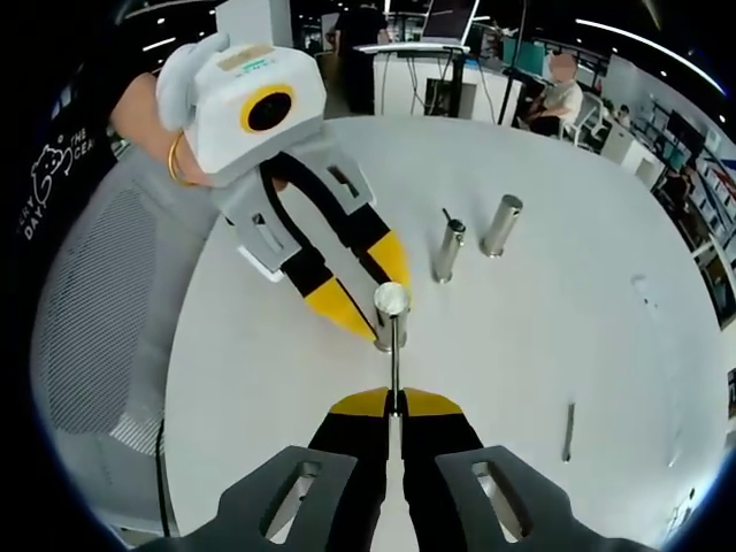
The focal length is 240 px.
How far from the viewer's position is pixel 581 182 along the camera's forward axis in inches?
13.13

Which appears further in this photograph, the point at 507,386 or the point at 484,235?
the point at 484,235

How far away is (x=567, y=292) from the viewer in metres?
0.202

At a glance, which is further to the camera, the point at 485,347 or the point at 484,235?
the point at 484,235

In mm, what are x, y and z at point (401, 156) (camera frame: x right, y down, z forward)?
(29, -185, 329)

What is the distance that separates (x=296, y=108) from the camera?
91 millimetres

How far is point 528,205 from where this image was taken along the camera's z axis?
0.275m

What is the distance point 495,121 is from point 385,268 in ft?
7.025

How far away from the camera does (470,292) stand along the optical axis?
0.670 ft

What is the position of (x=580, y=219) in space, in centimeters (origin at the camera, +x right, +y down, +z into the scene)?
(29.6, -9.4, 26.9)

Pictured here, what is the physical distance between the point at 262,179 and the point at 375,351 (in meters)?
0.140

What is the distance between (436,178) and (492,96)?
74.20 inches

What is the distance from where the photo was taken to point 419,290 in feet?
0.674

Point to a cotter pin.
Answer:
(393,350)

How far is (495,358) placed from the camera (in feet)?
0.562

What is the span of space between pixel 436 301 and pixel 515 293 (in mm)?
79

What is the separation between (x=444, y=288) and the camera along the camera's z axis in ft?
0.677

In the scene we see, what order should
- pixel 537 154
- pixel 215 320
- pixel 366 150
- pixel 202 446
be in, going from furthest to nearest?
pixel 537 154
pixel 366 150
pixel 215 320
pixel 202 446
